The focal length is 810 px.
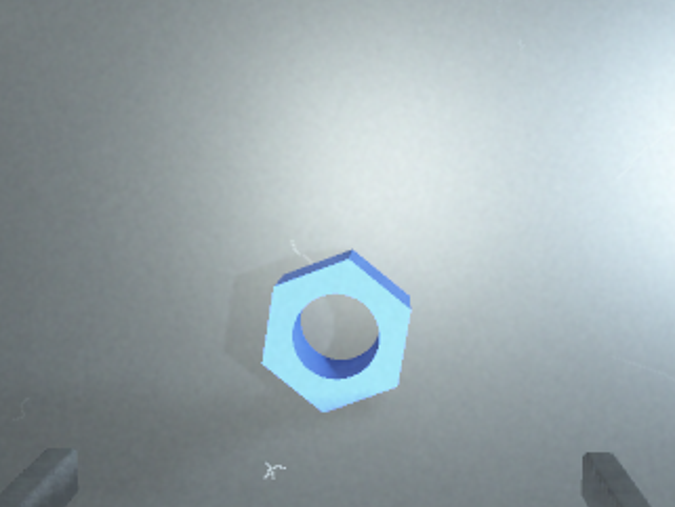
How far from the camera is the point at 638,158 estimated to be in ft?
0.762

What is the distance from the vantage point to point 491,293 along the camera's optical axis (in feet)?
0.790

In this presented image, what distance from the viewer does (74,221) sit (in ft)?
0.810

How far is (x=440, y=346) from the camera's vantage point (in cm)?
24.4

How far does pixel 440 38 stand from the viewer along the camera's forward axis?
9.11 inches

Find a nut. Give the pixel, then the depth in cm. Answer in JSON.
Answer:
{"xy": [320, 369], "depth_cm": 23.3}

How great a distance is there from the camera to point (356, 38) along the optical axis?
0.233 m

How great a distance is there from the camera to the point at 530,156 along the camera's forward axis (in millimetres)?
234

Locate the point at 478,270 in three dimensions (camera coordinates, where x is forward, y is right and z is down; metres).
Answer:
(0.240, 0.043, 0.005)

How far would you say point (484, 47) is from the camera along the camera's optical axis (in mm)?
231
